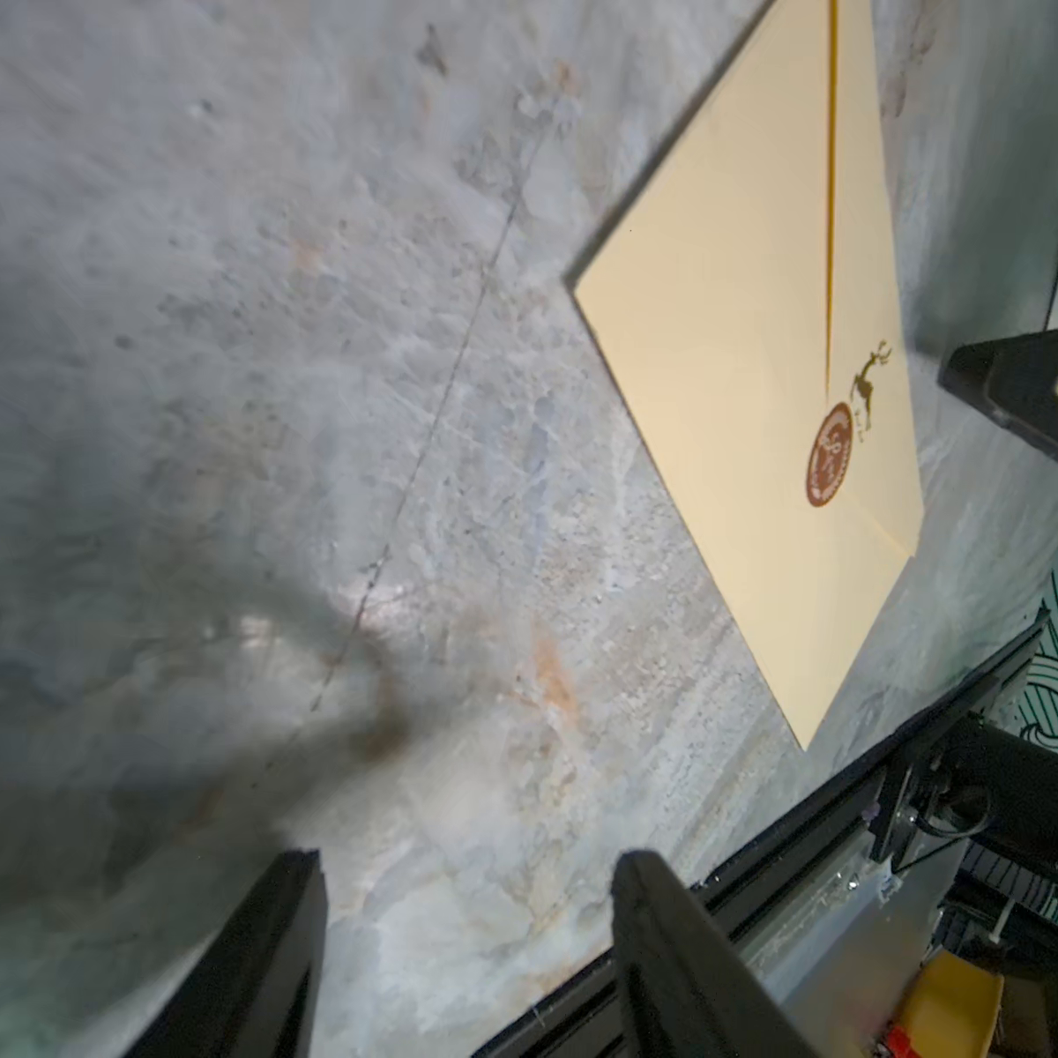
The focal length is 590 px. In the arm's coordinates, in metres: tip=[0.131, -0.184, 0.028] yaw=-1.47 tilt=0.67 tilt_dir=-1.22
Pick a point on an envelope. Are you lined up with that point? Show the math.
Envelope: pixel (734, 292)
Where the gripper would land if it went straight down: (398, 796)
Gap right in the picture ~ 0.091 m
Gap up in the picture ~ 0.085 m
Picture right, in the arm's axes = (cos(yaw), sin(yaw)) = (cos(-1.47), sin(-1.47)) = (0.101, -0.995)
Picture up, in the arm's axes = (-sin(yaw), cos(yaw)) = (0.995, 0.101)
Move = gap right * picture right + gap up * picture up = 0.091 * (0.101, -0.995) + 0.085 * (0.995, 0.101) = (0.094, -0.082) m
Goal = tip + move = (0.131, -0.184) + (0.094, -0.082) = (0.225, -0.266) m
Distance to move = sqrt(0.094**2 + (-0.082)**2) = 0.125 m
Lined up (within 0.02 m)? 0.125 >= 0.02, so no
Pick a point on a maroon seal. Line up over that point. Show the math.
Maroon seal: pixel (834, 443)
Where the gripper would land if it went straight down: (398, 796)
Gap right in the picture ~ 0.159 m
Gap up in the picture ~ 0.046 m
Picture right, in the arm's axes = (cos(yaw), sin(yaw)) = (cos(-1.47), sin(-1.47)) = (0.101, -0.995)
Picture up, in the arm's axes = (-sin(yaw), cos(yaw)) = (0.995, 0.101)
Move = gap right * picture right + gap up * picture up = 0.159 * (0.101, -0.995) + 0.046 * (0.995, 0.101) = (0.062, -0.154) m
Goal = tip + move = (0.131, -0.184) + (0.062, -0.154) = (0.193, -0.338) m
Distance to move = sqrt(0.062**2 + (-0.154)**2) = 0.166 m
Lined up before the move (within 0.02 m)? 0.166 >= 0.02, so no
